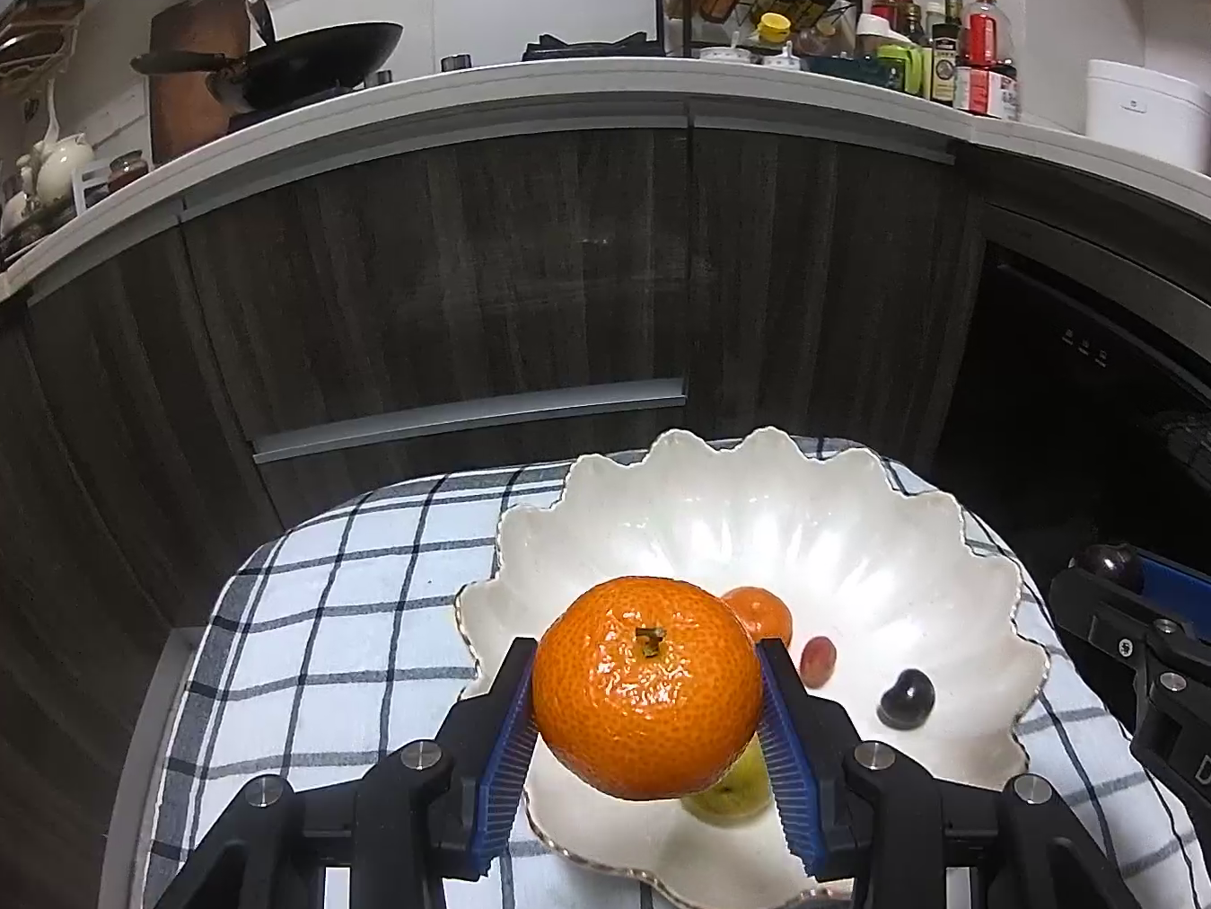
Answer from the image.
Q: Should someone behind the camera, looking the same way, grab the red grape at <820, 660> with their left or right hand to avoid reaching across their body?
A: Right
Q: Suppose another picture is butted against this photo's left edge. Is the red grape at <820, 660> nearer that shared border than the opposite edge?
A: No
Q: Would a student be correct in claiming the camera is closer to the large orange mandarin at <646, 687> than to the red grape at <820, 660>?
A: Yes
